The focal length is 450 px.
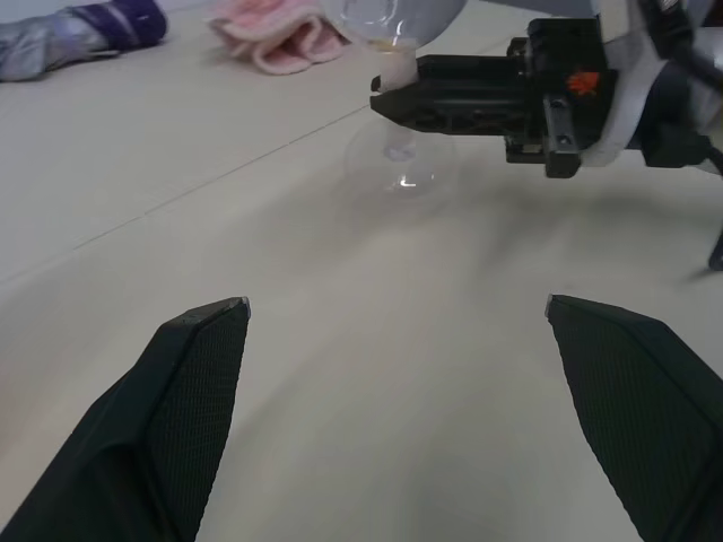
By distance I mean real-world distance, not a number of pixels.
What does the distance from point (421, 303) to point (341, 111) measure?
22.9 cm

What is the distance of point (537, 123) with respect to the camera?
0.669 ft

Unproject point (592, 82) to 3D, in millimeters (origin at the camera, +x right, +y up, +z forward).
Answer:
(98, 79, 186)

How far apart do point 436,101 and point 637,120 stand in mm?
86

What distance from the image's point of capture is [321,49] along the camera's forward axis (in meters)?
0.473

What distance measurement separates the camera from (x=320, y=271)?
244 mm

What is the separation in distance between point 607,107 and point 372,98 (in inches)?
4.18

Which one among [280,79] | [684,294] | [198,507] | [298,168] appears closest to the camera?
[198,507]

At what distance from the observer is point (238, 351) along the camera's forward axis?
0.318 feet

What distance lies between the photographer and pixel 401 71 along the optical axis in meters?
0.203

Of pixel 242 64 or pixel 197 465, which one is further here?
pixel 242 64

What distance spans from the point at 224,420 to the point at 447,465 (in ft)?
0.362

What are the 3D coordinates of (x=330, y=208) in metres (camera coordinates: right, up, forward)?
(-0.019, 0.040, 0.285)

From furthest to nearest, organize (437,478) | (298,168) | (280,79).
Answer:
(280,79)
(298,168)
(437,478)

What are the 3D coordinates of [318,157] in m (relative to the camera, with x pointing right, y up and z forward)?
(-0.031, 0.084, 0.329)

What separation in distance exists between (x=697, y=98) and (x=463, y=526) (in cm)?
19.8

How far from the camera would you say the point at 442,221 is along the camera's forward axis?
27.5 cm

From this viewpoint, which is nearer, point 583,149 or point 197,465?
point 197,465

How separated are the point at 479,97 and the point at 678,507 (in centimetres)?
18.0

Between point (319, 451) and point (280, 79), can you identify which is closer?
point (319, 451)

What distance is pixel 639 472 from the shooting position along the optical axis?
0.234 feet

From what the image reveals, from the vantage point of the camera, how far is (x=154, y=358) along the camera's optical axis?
0.069 m

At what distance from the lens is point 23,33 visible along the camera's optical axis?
424mm
